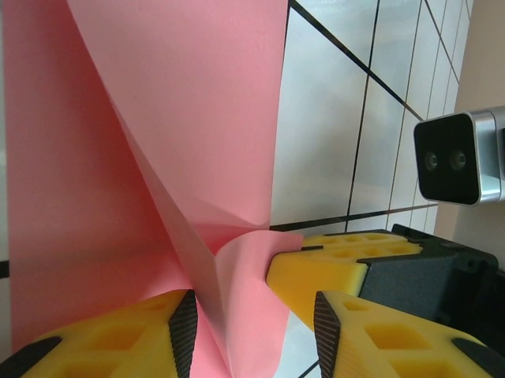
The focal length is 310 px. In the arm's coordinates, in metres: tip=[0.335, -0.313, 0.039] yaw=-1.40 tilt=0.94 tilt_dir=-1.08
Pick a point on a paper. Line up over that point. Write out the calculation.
Paper: at (181, 94)
Where the gripper would land: (211, 285)
Gap right in the picture ≈ -0.002 m
Gap up in the picture ≈ 0.062 m
Picture right, in the arm's axes = (cos(yaw), sin(yaw)) = (cos(-1.40), sin(-1.40)) = (0.170, -0.985)
Picture up, in the arm's axes = (-sin(yaw), cos(yaw)) = (0.985, 0.170)
Move = gap right × picture right + gap up × picture up = -0.002 × (0.170, -0.985) + 0.062 × (0.985, 0.170) = (0.061, 0.013) m
Target = tip + move = (0.335, -0.313) + (0.061, 0.013) = (0.396, -0.300) m
Length of the move = √(0.061² + 0.013²) = 0.062 m
Lined up already (within 0.02 m)? 0.062 ≥ 0.02, so no
